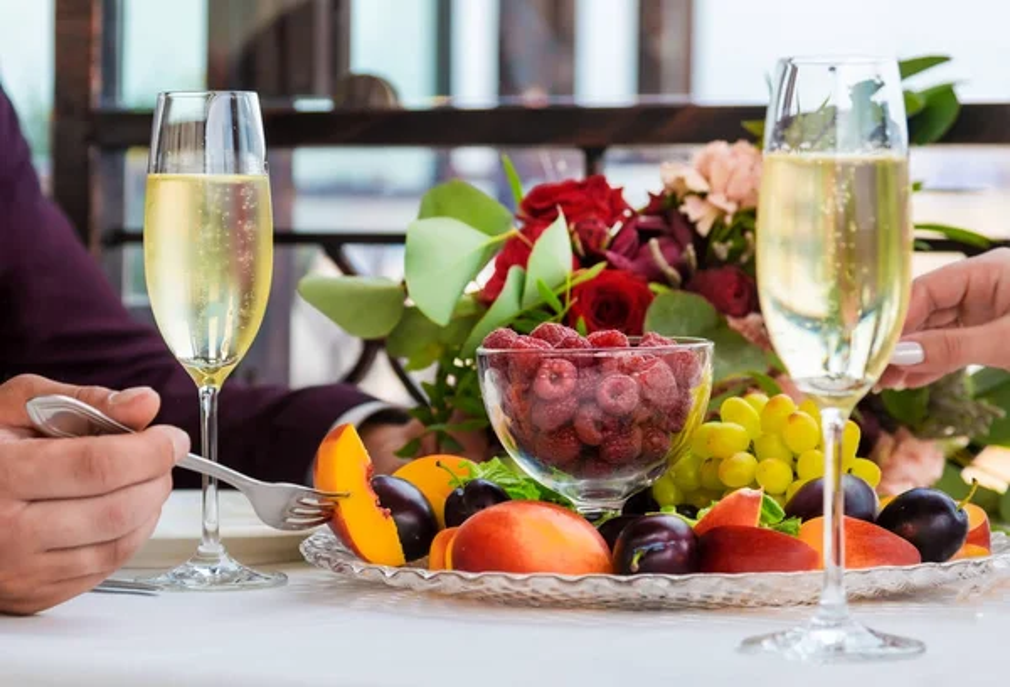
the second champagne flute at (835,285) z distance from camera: 92.5 cm.
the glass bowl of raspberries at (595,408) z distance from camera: 107.5 cm.
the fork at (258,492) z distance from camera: 108.7 cm.
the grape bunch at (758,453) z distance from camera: 116.1 cm.
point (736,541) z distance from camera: 101.8 cm.
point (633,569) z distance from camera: 100.9 cm.
